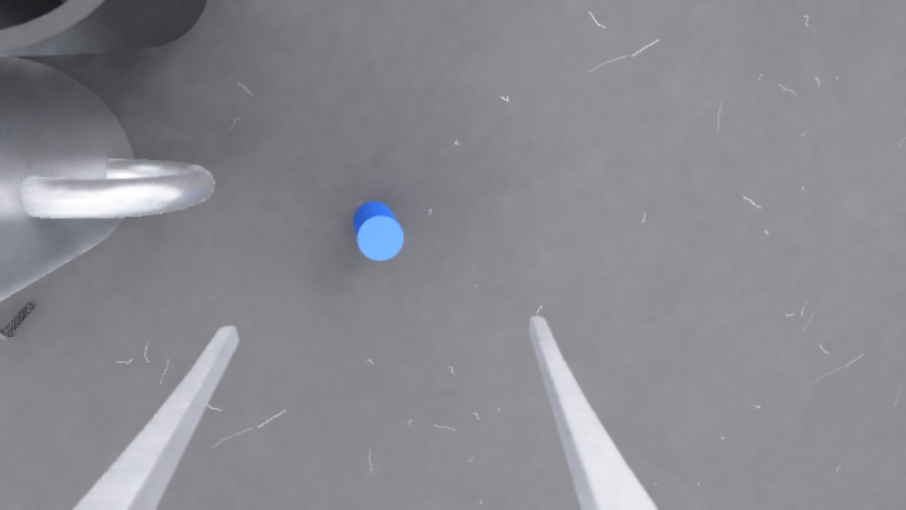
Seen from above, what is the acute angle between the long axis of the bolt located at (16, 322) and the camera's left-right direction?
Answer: Approximately 46 degrees.
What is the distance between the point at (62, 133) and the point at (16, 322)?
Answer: Approximately 9.6 cm.
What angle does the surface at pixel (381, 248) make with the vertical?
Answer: Approximately 90 degrees.
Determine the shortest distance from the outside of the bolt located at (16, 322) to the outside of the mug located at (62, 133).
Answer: Approximately 1.6 cm.
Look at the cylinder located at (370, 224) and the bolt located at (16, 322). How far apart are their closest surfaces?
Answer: Approximately 12.6 cm.
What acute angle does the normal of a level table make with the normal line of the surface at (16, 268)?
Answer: Approximately 89 degrees.
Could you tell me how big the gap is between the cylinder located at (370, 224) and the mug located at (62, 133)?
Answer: Approximately 5.0 cm.
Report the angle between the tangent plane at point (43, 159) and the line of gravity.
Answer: Approximately 0 degrees.
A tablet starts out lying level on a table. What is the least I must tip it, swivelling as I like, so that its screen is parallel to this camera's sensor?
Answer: Approximately 21 degrees.
